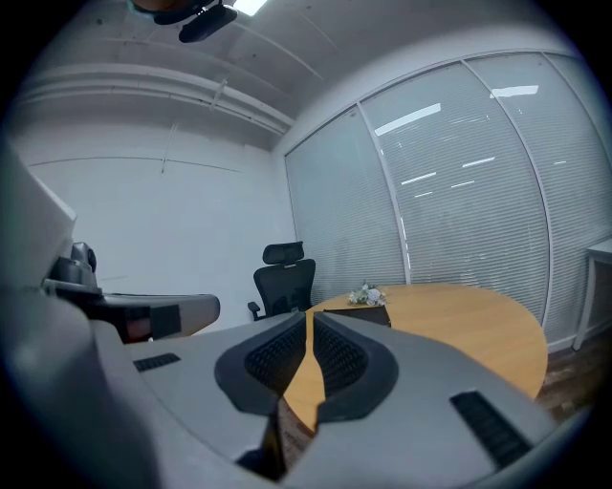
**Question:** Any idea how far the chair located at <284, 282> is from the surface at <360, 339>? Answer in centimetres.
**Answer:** 105.2 cm

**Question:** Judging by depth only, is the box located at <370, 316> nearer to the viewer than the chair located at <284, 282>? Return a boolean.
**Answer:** true

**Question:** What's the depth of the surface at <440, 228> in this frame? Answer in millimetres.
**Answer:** 741 mm

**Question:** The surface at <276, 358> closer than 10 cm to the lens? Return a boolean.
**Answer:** true

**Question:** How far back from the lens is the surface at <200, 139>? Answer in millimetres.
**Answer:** 1185 mm

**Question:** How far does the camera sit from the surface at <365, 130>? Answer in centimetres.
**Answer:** 101.3 cm

